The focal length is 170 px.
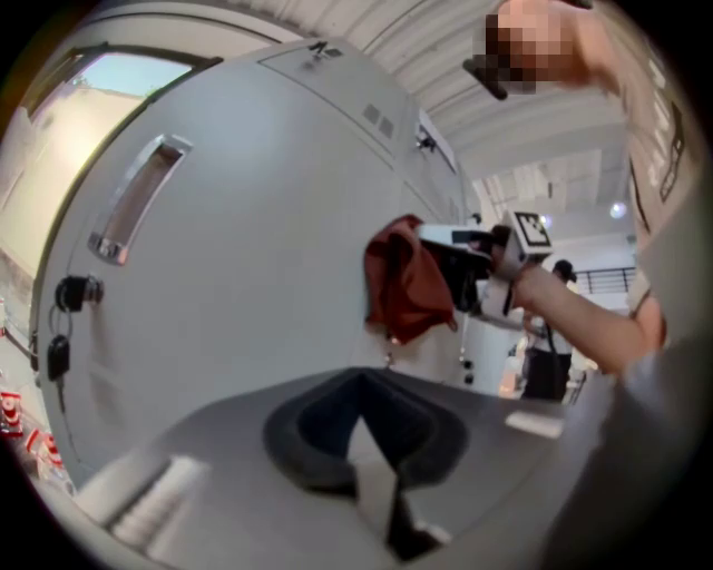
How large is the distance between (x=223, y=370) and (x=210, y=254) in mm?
85

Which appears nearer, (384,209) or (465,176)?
(384,209)

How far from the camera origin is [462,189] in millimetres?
487

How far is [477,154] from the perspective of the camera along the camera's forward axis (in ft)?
3.63

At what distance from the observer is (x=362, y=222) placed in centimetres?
18.6

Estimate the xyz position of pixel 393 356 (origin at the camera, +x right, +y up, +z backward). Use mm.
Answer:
(47, -94, -208)

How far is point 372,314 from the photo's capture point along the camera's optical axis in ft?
0.58

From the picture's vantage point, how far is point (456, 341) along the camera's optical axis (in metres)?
0.35

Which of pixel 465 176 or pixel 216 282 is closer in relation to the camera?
pixel 216 282

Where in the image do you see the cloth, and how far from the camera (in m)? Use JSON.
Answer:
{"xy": [407, 278], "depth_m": 0.158}

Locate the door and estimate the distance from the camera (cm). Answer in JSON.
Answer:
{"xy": [222, 257], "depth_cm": 10.1}

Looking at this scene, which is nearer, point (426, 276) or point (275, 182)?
point (275, 182)

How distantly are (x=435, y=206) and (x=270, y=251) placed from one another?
0.33 meters

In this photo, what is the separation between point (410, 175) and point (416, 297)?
9.55 inches

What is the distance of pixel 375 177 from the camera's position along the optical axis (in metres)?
0.21

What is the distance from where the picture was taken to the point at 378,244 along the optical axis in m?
0.17

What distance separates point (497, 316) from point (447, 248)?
0.10 meters

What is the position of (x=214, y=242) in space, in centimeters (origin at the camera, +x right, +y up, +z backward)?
(-10.3, 3.1, -9.8)

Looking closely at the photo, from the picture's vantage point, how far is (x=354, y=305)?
17.3cm

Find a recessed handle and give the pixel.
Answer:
[134,200]
